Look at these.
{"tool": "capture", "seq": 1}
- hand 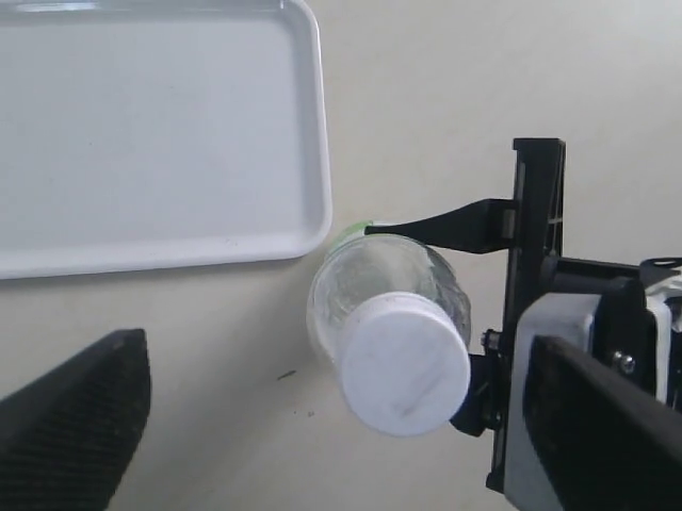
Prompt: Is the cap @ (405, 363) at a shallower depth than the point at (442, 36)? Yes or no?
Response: Yes

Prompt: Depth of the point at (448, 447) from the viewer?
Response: Roughly 38.1 centimeters

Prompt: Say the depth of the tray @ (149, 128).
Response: Roughly 37.8 centimeters

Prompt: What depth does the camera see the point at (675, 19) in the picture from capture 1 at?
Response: Roughly 42.0 centimeters

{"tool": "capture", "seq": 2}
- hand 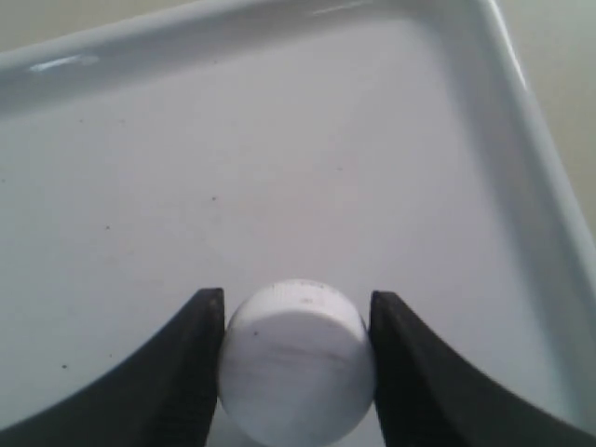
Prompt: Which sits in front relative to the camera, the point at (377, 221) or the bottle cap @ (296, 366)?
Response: The bottle cap @ (296, 366)

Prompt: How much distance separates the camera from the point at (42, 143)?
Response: Roughly 15.9 centimeters

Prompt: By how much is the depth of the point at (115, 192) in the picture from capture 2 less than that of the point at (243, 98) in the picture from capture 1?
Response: 23.0 centimeters

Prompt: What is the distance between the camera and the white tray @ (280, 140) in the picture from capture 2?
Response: Roughly 15.7 centimeters

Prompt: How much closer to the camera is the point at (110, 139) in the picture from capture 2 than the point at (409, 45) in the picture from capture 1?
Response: 24.2 centimeters

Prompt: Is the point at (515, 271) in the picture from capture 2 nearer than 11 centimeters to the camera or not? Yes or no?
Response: No

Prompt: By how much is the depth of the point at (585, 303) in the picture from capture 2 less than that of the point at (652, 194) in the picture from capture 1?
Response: 26.7 centimeters

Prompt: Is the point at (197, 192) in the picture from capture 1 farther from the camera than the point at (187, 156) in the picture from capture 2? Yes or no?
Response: Yes

